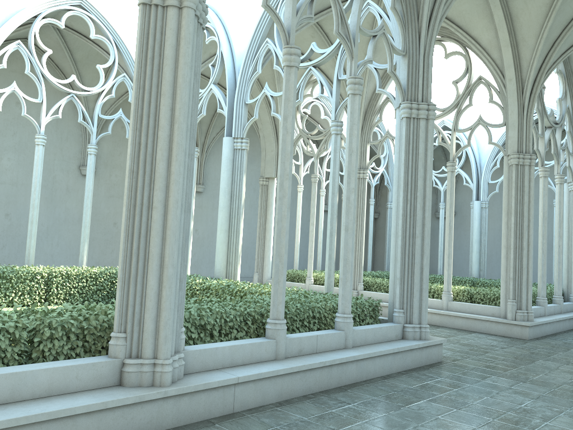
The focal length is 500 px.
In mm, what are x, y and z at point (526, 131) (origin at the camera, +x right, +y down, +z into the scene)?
(5454, -1903, 11288)

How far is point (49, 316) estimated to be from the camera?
4.79 m

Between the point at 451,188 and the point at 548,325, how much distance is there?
388 cm

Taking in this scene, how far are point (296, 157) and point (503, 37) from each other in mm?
14143

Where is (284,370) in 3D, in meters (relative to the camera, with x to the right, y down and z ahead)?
(-0.02, 1.66, 5.30)

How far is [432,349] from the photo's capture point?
7660mm

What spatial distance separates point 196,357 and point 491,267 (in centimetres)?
2214

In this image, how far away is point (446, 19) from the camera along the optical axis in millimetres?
11555

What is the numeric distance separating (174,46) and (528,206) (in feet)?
30.4

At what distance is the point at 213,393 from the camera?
469 centimetres

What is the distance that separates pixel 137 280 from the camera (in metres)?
4.45

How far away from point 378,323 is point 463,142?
1555 cm

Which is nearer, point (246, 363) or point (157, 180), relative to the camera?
point (157, 180)

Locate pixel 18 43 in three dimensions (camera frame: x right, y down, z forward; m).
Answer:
(-6.29, -4.03, 11.66)

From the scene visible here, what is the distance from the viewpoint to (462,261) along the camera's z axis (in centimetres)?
2522

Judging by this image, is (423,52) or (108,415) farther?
(423,52)

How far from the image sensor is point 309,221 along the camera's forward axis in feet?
82.1

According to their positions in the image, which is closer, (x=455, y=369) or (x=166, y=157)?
(x=166, y=157)

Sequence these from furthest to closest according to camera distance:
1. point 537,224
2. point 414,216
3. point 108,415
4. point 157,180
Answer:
point 537,224, point 414,216, point 157,180, point 108,415

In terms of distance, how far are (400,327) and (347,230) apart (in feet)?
6.36

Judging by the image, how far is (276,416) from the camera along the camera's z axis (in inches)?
190

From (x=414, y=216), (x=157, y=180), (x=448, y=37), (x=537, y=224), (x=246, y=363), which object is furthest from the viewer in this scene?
(x=537, y=224)

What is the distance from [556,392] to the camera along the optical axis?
634 centimetres
